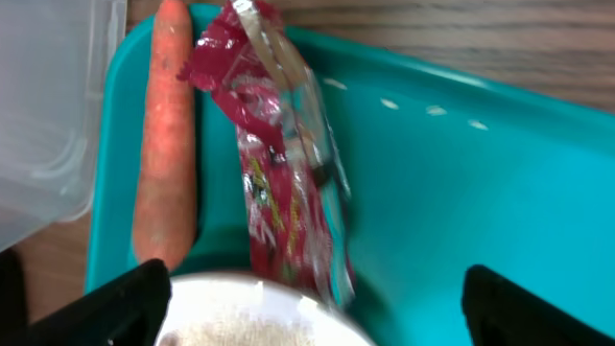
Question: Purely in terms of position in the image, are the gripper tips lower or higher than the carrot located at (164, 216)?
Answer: lower

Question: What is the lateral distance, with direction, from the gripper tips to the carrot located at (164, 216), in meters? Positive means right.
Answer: -0.068

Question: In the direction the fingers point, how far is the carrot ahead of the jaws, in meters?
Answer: 0.055

